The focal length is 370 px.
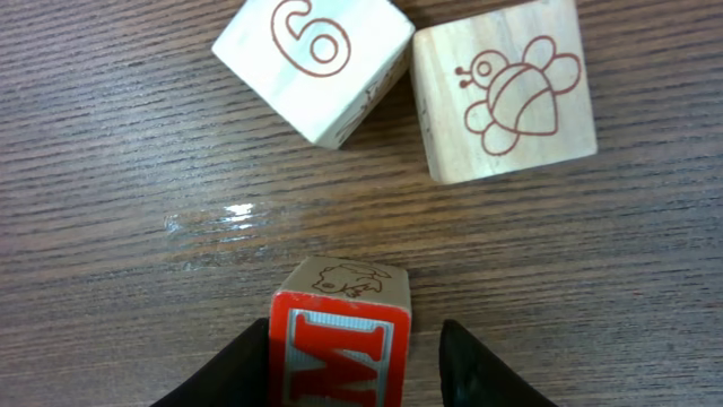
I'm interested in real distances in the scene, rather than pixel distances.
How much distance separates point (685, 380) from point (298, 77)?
130 mm

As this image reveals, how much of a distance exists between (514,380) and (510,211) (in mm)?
50

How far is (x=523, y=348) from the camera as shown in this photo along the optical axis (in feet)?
0.344

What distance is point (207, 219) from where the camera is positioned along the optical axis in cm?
11.0

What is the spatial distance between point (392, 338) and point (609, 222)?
0.069 metres

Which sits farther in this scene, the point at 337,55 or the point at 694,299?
the point at 694,299

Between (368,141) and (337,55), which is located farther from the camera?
(368,141)

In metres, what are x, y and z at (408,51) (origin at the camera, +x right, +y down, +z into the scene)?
(0.011, -0.032, 0.078)

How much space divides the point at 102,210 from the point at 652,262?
16.1 cm

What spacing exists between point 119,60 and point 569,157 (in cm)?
12.2

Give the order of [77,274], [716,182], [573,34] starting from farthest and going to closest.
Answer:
[77,274], [716,182], [573,34]

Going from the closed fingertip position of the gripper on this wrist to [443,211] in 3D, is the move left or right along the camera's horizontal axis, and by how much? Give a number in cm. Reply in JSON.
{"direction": "right", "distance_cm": 2.4}

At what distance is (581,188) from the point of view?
0.323ft

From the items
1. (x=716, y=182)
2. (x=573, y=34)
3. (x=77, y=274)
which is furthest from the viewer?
(x=77, y=274)

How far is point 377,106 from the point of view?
10.1cm

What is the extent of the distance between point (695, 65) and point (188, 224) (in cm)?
14.5

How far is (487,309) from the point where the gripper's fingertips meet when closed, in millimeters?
39

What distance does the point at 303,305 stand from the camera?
77 millimetres

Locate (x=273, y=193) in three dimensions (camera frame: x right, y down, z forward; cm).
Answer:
(-2.5, -0.3, 10.7)

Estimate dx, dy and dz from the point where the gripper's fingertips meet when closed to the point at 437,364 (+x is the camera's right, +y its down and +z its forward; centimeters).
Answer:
(2.4, 1.3, 1.3)

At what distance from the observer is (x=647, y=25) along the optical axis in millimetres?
92

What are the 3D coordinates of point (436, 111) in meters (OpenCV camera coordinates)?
(0.015, -0.018, 0.071)

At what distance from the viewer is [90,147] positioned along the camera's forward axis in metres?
0.112

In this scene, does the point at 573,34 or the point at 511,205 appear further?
the point at 511,205

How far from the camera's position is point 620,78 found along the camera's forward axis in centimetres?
9.4

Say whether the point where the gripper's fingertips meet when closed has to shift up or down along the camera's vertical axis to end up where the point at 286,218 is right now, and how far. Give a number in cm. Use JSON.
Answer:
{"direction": "up", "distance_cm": 3.0}

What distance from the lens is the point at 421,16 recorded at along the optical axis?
0.098 m
